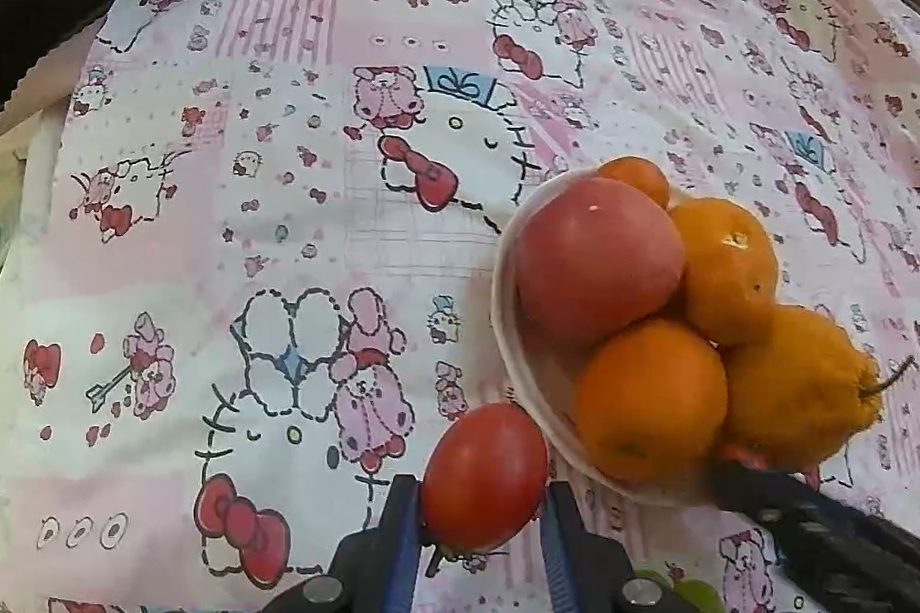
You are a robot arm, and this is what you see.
If a robot planned a grasp for the red fruit at column 598, row 258 assuming it was the size of the small red tomato at column 486, row 471, would it overestimate or underestimate the object's width?
underestimate
If a short strip of tape had to go all the way around its width, which is it more likely to reach around, the small red tomato at column 486, row 471 or the red fruit at column 598, row 258?
the small red tomato
A shout from the camera bounces off each object. Which of the small red tomato at column 486, row 471 or the red fruit at column 598, row 258 sends its echo back slower?
the red fruit
